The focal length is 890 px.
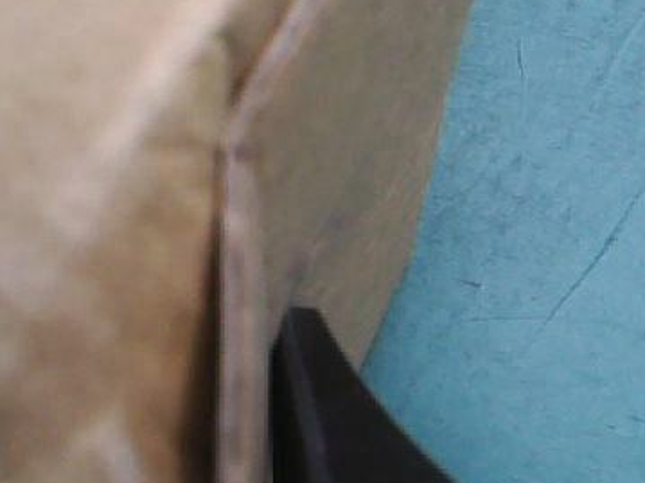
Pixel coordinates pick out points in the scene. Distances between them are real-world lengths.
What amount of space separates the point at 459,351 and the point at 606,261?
0.04 metres

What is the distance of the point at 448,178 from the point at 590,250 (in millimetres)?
41

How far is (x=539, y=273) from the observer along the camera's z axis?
0.805ft

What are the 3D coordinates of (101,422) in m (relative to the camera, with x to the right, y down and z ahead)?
(-0.019, 0.015, 0.076)

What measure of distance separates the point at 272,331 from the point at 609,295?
0.15 m

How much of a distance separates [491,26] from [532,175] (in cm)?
4.6

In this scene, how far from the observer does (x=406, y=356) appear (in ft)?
0.80

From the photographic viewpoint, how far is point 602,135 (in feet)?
0.83

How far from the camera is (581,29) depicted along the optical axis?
259 mm

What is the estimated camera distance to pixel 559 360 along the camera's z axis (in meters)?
0.24

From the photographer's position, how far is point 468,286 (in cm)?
24.6

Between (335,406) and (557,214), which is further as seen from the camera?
(557,214)

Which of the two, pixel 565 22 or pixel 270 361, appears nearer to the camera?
pixel 270 361

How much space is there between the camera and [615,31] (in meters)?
0.26

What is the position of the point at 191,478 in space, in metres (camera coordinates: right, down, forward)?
(-0.012, 0.021, 0.082)

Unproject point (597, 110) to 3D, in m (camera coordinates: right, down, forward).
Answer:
(0.076, -0.037, 0.254)

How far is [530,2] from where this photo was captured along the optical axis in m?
0.26

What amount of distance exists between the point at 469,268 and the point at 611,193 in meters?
0.04

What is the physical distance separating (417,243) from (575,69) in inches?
2.65

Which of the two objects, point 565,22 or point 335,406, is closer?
point 335,406

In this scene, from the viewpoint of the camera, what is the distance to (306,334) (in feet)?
0.36
